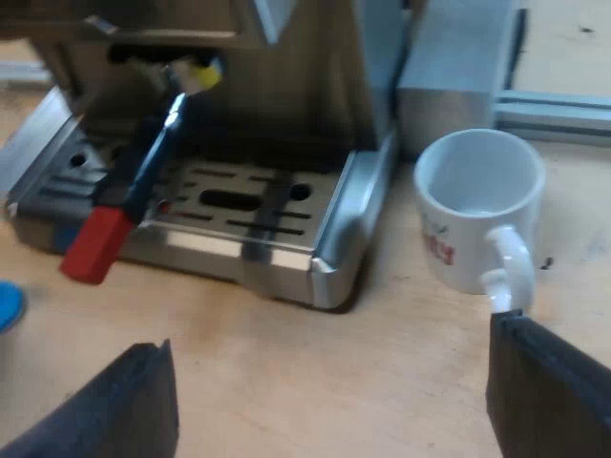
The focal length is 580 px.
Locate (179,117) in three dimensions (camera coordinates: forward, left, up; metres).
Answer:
(0.394, 0.090, 0.082)

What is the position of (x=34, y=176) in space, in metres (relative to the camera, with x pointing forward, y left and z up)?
(0.540, 0.256, 0.058)

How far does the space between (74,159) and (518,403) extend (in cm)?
52.3

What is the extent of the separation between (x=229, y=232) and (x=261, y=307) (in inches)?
2.68

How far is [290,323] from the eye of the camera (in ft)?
1.501

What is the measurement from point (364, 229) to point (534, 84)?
9.84 inches

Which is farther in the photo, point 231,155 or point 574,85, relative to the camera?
point 574,85

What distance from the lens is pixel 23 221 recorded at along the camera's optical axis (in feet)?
1.696

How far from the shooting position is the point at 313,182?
1.530ft

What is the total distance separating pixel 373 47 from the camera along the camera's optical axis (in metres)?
0.434

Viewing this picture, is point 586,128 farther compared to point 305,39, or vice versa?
point 586,128

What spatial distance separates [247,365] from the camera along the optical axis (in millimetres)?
443

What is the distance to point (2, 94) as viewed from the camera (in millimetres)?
636

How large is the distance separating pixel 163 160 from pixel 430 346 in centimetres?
22.7

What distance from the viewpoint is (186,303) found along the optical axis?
48.8cm

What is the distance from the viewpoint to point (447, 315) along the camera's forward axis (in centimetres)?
43.6

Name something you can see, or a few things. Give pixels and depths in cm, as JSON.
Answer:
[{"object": "aluminium rail", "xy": [554, 110], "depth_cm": 49.9}, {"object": "white mug", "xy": [477, 205], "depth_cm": 46.7}]

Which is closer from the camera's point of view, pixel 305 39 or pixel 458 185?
pixel 305 39
